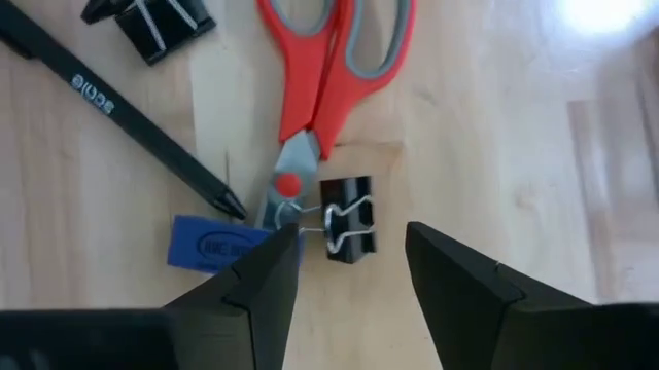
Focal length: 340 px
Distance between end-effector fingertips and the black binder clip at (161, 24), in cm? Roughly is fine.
11 cm
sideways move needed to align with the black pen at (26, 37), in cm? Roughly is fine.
12 cm to the left
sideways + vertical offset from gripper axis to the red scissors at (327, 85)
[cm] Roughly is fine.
1 cm to the left and 5 cm up
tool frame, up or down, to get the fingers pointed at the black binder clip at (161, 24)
up
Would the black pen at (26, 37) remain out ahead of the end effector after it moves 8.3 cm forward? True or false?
false
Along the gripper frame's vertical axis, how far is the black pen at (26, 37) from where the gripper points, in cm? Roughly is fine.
6 cm up
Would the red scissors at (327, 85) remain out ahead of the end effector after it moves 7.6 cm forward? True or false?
false
